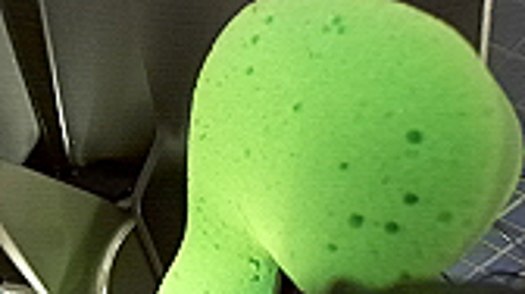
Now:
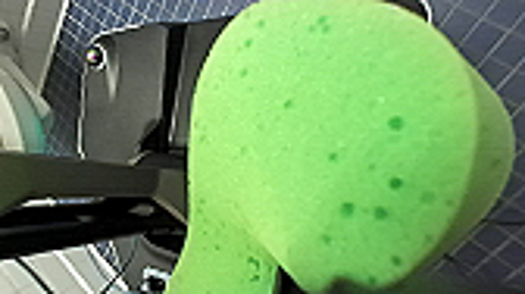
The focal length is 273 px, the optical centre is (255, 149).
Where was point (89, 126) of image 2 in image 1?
out of view
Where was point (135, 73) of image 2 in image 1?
out of view
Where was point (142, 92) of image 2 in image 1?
[3, 89]
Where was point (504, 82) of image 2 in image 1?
out of view
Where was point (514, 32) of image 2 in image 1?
out of view
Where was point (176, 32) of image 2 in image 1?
out of view
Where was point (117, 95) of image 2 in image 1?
out of view
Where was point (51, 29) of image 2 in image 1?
out of view
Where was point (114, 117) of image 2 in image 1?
out of view
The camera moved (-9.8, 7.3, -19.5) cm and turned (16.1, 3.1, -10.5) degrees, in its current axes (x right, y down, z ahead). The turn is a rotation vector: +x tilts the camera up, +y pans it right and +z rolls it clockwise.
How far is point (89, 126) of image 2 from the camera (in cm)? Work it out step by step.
Match in image 1: out of view, so can't triangulate
Depth by eye ≈ 58.2 cm
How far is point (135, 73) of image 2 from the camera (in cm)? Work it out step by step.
Match in image 1: out of view, so can't triangulate
Depth by eye ≈ 53.0 cm
